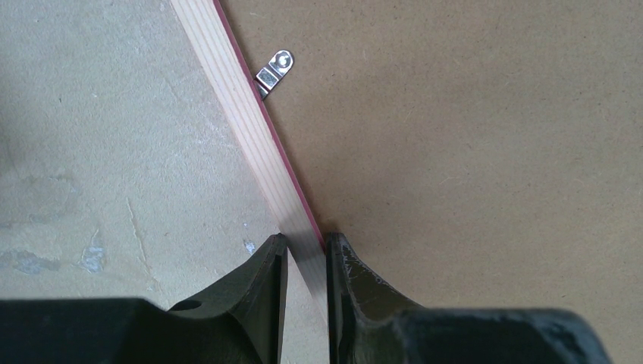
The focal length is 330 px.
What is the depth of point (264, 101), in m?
0.135
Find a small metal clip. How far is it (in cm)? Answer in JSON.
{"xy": [271, 73], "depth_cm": 13.1}
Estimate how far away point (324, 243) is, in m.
0.154
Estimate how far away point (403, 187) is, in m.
0.143
